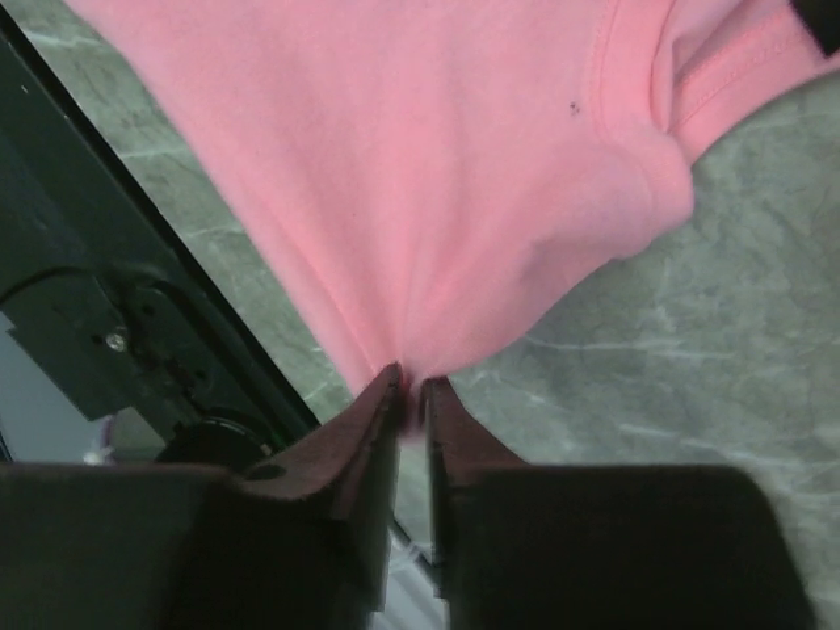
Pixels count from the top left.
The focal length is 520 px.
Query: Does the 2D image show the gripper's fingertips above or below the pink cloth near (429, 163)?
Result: below
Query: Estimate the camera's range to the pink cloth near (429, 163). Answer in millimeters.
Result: 186
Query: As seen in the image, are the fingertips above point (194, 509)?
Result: yes
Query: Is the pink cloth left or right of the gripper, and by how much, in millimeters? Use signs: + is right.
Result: 5
